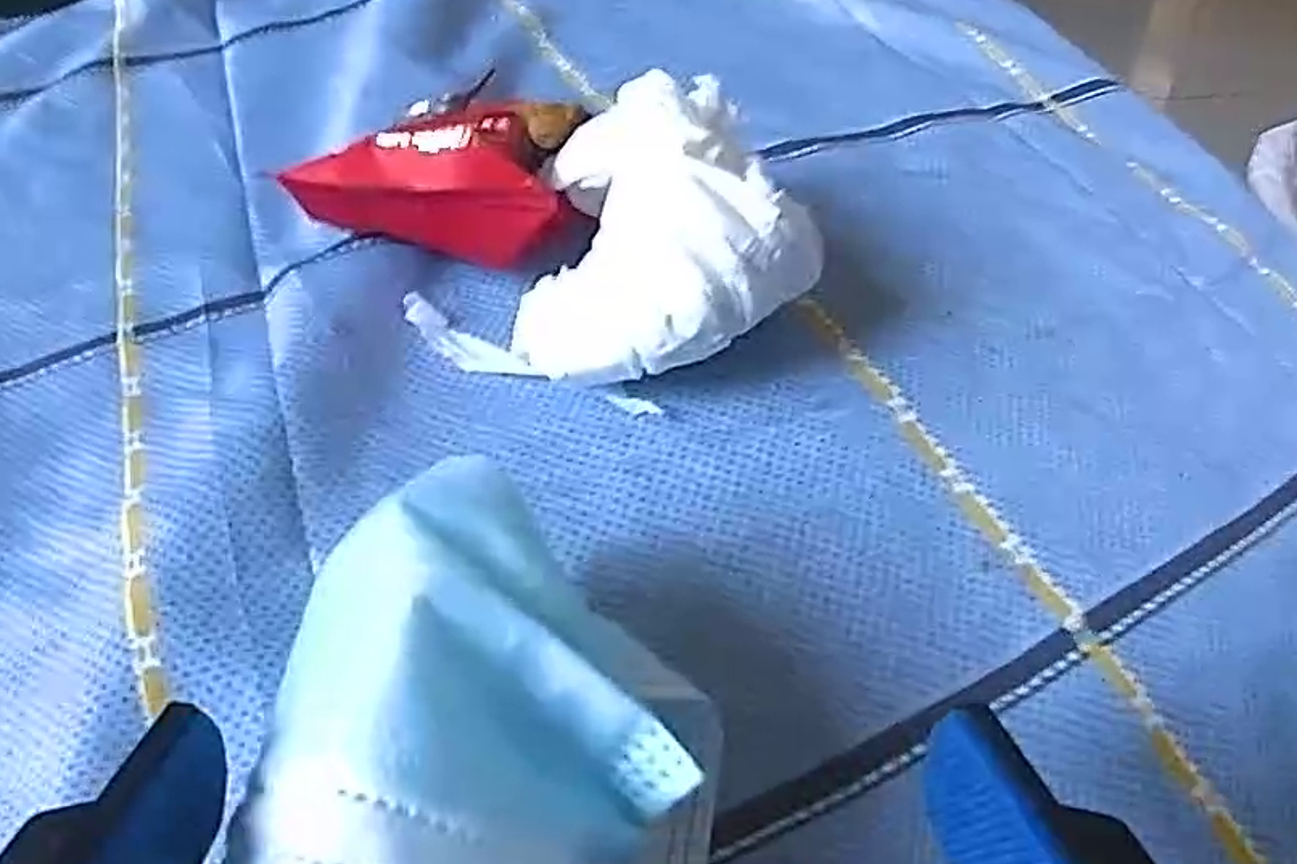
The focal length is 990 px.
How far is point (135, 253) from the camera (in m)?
0.248
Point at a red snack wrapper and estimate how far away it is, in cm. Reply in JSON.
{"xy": [446, 182], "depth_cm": 20.7}
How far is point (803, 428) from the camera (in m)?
0.199
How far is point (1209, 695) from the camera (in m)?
0.152
